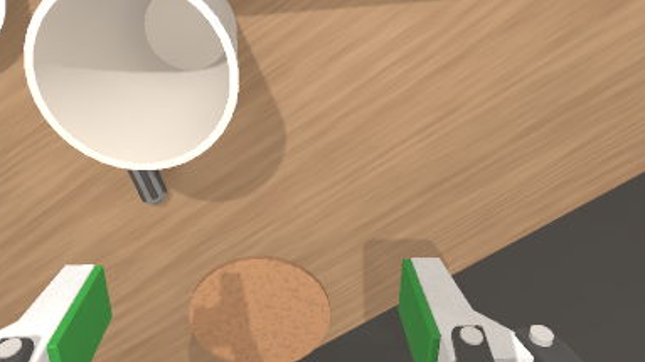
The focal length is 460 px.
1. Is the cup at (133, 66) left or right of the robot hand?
left
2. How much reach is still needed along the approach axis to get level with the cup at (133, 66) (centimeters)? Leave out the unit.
12.1
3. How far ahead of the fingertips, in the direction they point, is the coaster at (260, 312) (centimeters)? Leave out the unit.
15.1
